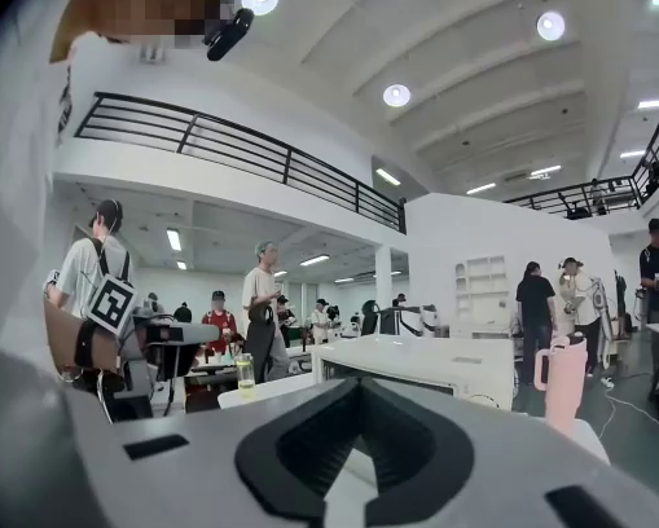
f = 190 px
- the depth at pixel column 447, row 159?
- That's 5.41 m.
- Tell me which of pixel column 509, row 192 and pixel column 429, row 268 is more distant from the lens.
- Pixel column 509, row 192 is further.
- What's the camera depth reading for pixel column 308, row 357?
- About 2.47 m from the camera.
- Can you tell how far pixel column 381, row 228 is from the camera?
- I'd say 3.84 m.
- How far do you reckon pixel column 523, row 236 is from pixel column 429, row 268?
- approx 1.92 m
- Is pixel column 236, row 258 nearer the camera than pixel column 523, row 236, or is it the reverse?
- Pixel column 523, row 236 is in front.
